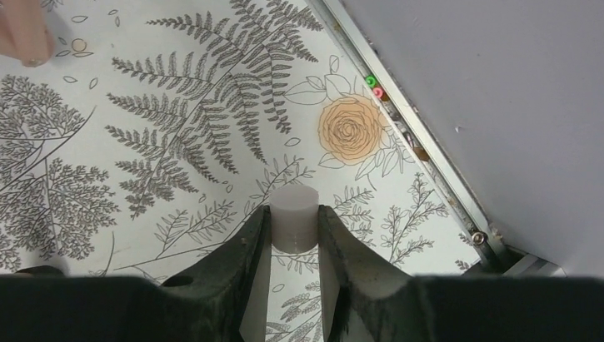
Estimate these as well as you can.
Measure point (391, 173) to point (150, 215), straight line. [mm] Just the number.
Answer:
147
the depth at point (577, 216), in mm? Just the number.
Answer:
205
I need the actual distance from point (466, 245) to point (413, 62), not the on-screen one. [mm] Just the number.
Answer:
126
please estimate depth for point (466, 245)
[mm] Just the number.
Answer:
238
What's the z-distance of point (391, 173) from the camera, in mm? Just the number.
Answer:
226
What's the z-distance of point (11, 129) from the camera, in mm? Just the number.
Answer:
193
Estimate, in the real 3D scene, the distance from point (11, 129) to point (272, 42). [mm] Just the number.
Answer:
152
